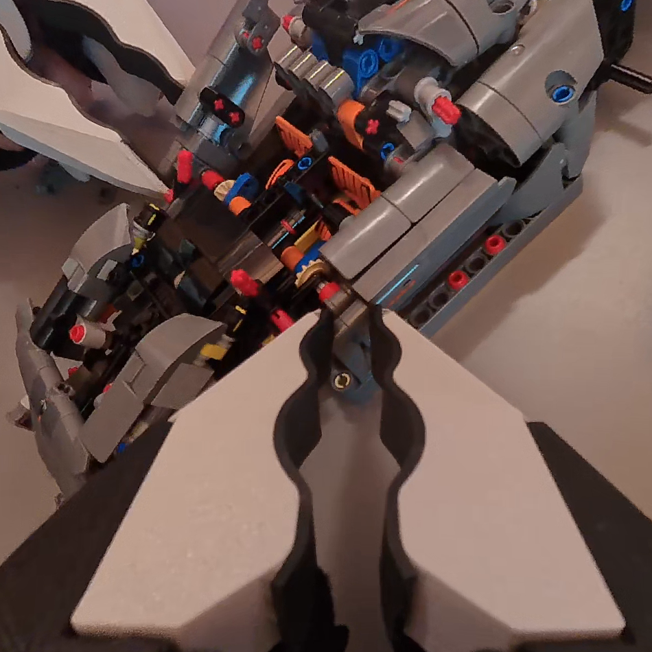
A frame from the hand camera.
**Which one is farther, camera-wise: the spot at pixel (464, 519) or the lego model at (404, 136)?**
lego model at (404, 136)

**Assess if the spot at pixel (142, 89) is at a larger distance from the camera than the spot at pixel (430, 28). Return a boolean.**
True

**From the camera, how far is the spot at pixel (435, 637)? [inches] Number only.**
2.7

**how far away is the spot at pixel (377, 304) from the camera in this shot
[inches] Number only.**
5.9

**From the camera's point of view, which is nearer: the spot at pixel (323, 358) or the spot at pixel (545, 300)?**
spot at pixel (323, 358)

**Not the pixel distance, the real one: how far is the lego model at (404, 136) from the spot at pixel (464, 519)? [inches] Number only.**
4.5

